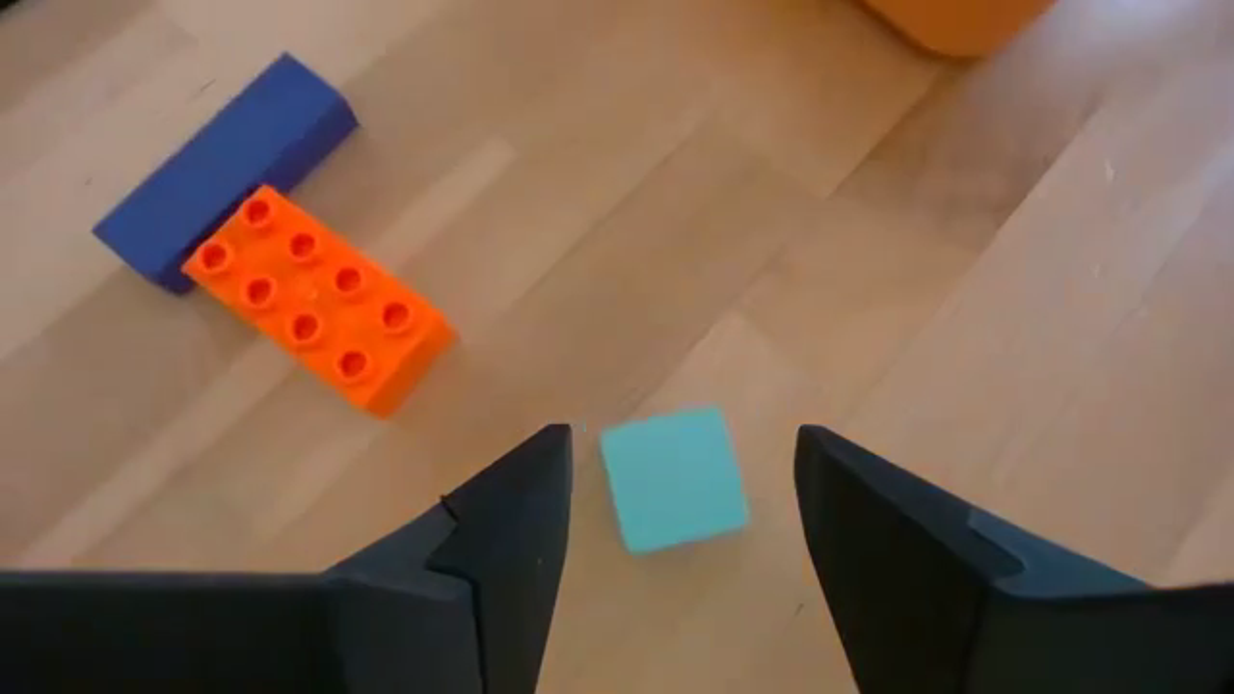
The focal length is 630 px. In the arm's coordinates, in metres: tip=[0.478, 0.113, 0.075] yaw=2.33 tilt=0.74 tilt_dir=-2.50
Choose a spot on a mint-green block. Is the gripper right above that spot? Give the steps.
Mint-green block: pixel (673, 479)
Spot straight below the gripper: (648, 497)
Gap right in the image: about 0.006 m
Gap up in the image: about 0.004 m
Image right, in the arm's axes = (cos(yaw), sin(yaw)) = (cos(2.33), sin(2.33)) = (-0.688, 0.725)
Image up, in the arm's axes = (-sin(yaw), cos(yaw)) = (-0.725, -0.688)
Move = gap right * image right + gap up * image up = 0.006 * (-0.688, 0.725) + 0.004 * (-0.725, -0.688) = (-0.007, 0.002) m
Target = tip + move = (0.478, 0.113) + (-0.007, 0.002) = (0.471, 0.115) m
Distance to move = sqrt((-0.007)^2 + 0.002^2) = 0.007 m
Lined up (within 0.02 m)? 0.007 < 0.02, so yes
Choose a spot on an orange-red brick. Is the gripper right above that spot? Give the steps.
Orange-red brick: pixel (321, 299)
Spot straight below the gripper: (648, 497)
Gap right in the image: about -0.087 m
Gap up in the image: about 0.052 m
Image right, in the arm's axes = (cos(yaw), sin(yaw)) = (cos(2.33), sin(2.33)) = (-0.688, 0.725)
Image up, in the arm's axes = (-sin(yaw), cos(yaw)) = (-0.725, -0.688)
Move = gap right * image right + gap up * image up = -0.087 * (-0.688, 0.725) + 0.052 * (-0.725, -0.688) = (0.022, -0.099) m
Target = tip + move = (0.478, 0.113) + (0.022, -0.099) = (0.500, 0.014) m
Distance to move = sqrt(0.022^2 + (-0.099)^2) = 0.101 m
Lined up (within 0.02 m)? 0.101 >= 0.02, so no
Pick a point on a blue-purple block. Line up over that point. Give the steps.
Blue-purple block: pixel (220, 172)
Spot straight below the gripper: (648, 497)
Gap right in the image: about -0.121 m
Gap up in the image: about 0.090 m
Image right, in the arm's axes = (cos(yaw), sin(yaw)) = (cos(2.33), sin(2.33)) = (-0.688, 0.725)
Image up, in the arm's axes = (-sin(yaw), cos(yaw)) = (-0.725, -0.688)
Move = gap right * image right + gap up * image up = -0.121 * (-0.688, 0.725) + 0.090 * (-0.725, -0.688) = (0.018, -0.150) m
Target = tip + move = (0.478, 0.113) + (0.018, -0.150) = (0.496, -0.037) m
Distance to move = sqrt(0.018^2 + (-0.150)^2) = 0.151 m
Lined up before moving (within 0.02 m)? 0.151 >= 0.02, so no
